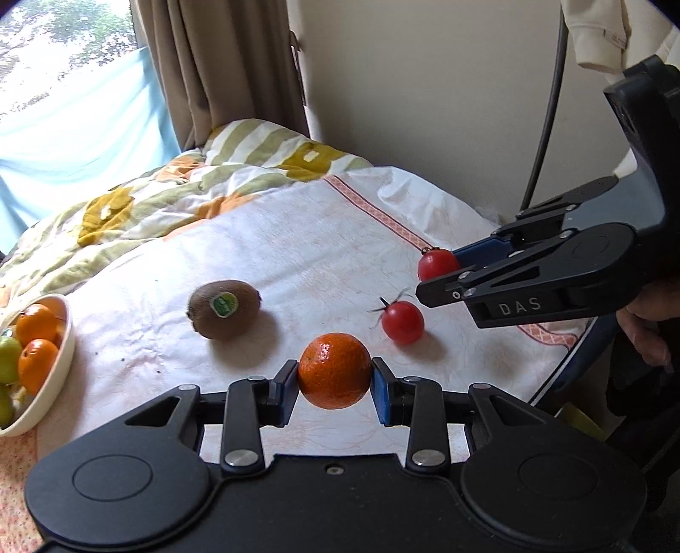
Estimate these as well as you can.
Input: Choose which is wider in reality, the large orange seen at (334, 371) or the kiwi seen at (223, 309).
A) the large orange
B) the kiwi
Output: B)
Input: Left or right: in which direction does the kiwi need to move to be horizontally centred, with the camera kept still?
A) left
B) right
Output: B)
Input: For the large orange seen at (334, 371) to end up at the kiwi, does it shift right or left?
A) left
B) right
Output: A)
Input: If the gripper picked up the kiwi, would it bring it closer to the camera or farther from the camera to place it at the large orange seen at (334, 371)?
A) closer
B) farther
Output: A)
